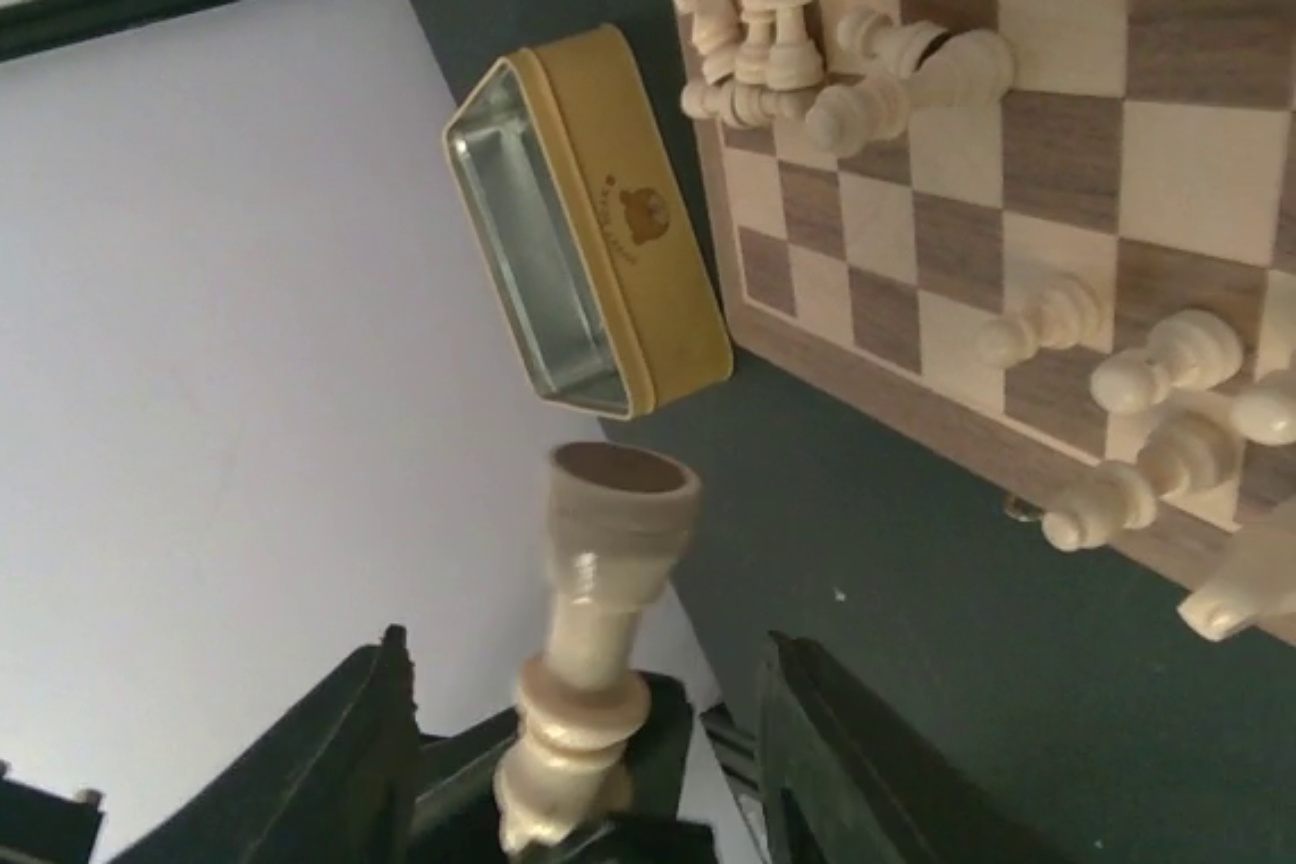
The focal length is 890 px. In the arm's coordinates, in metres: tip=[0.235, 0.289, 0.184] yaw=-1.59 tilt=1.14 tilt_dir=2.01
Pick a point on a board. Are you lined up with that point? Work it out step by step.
Board: pixel (1131, 166)
Going straight down, the gripper lands at: (624, 668)
Gap right in the picture ≈ -0.052 m (as if seen from straight overhead; perspective puts the point's pixel right of the landing spot)
Gap up in the picture ≈ -0.017 m (as if seen from straight overhead; perspective puts the point's pixel above the landing spot)
Picture right, in the arm's axes = (cos(yaw), sin(yaw)) = (cos(-1.59), sin(-1.59)) = (-0.019, -1.000)
Picture up, in the arm's axes = (-sin(yaw), cos(yaw)) = (1.000, -0.019)
Move = gap right * picture right + gap up * picture up = -0.052 * (-0.019, -1.000) + (-0.017) * (1.000, -0.019) = (-0.016, 0.052) m
Goal = tip + move = (0.235, 0.289) + (-0.016, 0.052) = (0.219, 0.341) m
Distance to move = sqrt((-0.016)^2 + 0.052^2) = 0.054 m
Lined up (within 0.02 m)? 0.054 >= 0.02, so no
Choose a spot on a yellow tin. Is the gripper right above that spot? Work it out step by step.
Yellow tin: pixel (552, 144)
Going straight down, the gripper lands at: (624, 668)
Gap right in the picture ≈ -0.274 m
Gap up in the picture ≈ -0.140 m (as if seen from straight overhead; perspective puts the point's pixel above the landing spot)
Picture right, in the arm's axes = (cos(yaw), sin(yaw)) = (cos(-1.59), sin(-1.59)) = (-0.019, -1.000)
Picture up, in the arm's axes = (-sin(yaw), cos(yaw)) = (1.000, -0.019)
Move = gap right * picture right + gap up * picture up = -0.274 * (-0.019, -1.000) + (-0.140) * (1.000, -0.019) = (-0.135, 0.277) m
Goal = tip + move = (0.235, 0.289) + (-0.135, 0.277) = (0.100, 0.566) m
Distance to move = sqrt((-0.135)^2 + 0.277^2) = 0.308 m
Lined up (within 0.02 m)? 0.308 >= 0.02, so no
